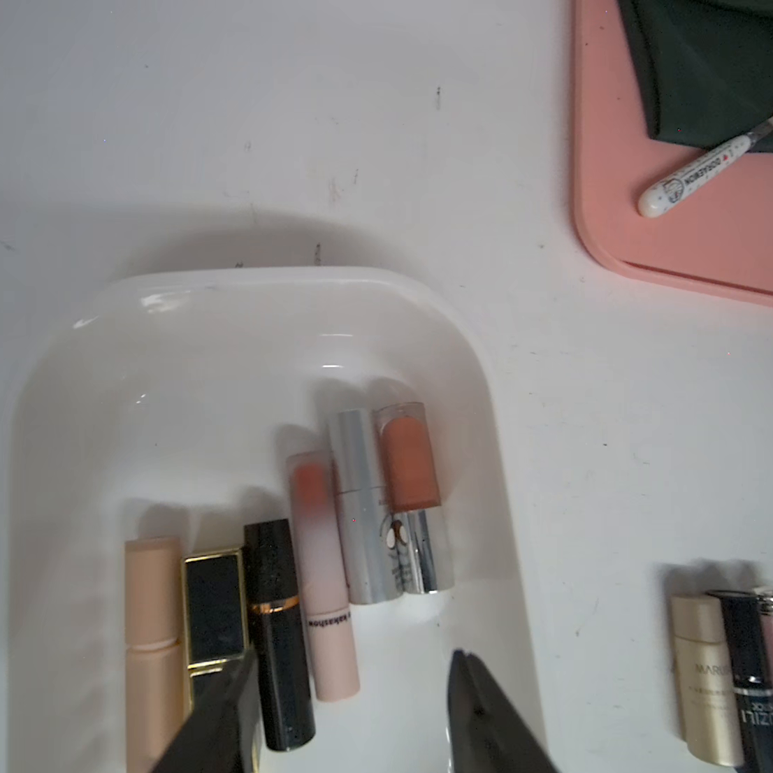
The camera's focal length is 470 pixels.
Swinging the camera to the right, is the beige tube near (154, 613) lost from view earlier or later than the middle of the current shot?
earlier
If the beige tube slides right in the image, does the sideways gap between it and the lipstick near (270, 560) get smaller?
yes
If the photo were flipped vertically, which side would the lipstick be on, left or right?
left
